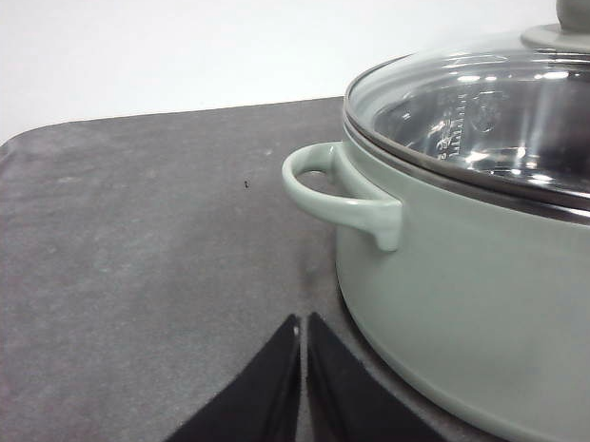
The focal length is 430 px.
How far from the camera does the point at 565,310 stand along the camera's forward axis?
0.143m

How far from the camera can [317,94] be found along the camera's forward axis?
725mm

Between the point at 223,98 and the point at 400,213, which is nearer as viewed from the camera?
the point at 400,213

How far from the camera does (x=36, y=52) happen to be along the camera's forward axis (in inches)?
25.54

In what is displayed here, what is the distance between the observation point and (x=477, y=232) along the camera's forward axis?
15.3 cm

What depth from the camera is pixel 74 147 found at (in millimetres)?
617

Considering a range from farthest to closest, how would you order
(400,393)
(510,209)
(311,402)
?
(400,393)
(510,209)
(311,402)

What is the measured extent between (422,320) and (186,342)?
164 millimetres

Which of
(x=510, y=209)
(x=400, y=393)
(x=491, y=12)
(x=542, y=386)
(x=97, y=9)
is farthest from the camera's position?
(x=491, y=12)

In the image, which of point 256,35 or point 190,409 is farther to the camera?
point 256,35

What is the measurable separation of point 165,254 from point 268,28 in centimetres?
43.9

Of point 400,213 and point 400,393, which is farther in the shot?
point 400,393

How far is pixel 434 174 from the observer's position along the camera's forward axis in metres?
0.160

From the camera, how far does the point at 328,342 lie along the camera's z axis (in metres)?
0.107

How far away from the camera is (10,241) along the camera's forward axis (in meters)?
0.413

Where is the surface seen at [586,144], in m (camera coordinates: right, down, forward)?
(0.216, -0.057, 0.315)

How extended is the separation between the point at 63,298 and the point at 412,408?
0.264 m

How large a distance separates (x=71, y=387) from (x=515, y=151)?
1.145 feet

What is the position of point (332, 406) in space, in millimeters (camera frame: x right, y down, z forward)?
(7, 34, 80)

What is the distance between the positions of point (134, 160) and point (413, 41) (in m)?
0.471

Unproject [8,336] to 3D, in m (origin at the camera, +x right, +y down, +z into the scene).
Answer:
(-0.198, 0.080, 0.306)

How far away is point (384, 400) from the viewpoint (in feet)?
0.264

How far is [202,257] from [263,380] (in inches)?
11.41
